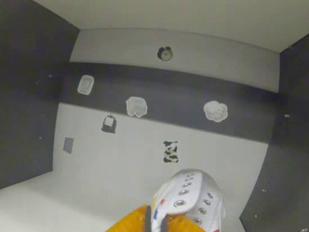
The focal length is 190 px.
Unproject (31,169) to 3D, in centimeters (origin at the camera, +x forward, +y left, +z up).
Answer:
(33.8, 29.2, -13.6)

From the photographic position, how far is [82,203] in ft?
1.021

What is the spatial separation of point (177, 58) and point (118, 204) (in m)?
0.377

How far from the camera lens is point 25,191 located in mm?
281

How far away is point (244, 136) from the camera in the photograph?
1.070 feet

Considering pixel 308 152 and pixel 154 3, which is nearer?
pixel 308 152

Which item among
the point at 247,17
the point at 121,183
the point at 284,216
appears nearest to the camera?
the point at 284,216

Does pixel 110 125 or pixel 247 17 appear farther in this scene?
pixel 110 125

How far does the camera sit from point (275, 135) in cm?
29.4

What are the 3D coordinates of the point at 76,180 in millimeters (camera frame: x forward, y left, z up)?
(397, 197, -181)

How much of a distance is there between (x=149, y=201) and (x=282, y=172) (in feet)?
0.937

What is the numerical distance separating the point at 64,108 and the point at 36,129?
3.71 inches

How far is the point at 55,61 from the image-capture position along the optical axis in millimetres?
358

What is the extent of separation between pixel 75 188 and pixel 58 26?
0.437 metres

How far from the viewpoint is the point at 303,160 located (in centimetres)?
18.1

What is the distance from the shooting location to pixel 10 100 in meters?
0.257

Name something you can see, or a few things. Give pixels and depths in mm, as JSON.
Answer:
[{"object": "shoe cabinet", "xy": [12, 109], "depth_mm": 267}, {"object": "white shelf", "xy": [40, 211], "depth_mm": 234}]

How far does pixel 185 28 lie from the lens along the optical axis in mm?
343
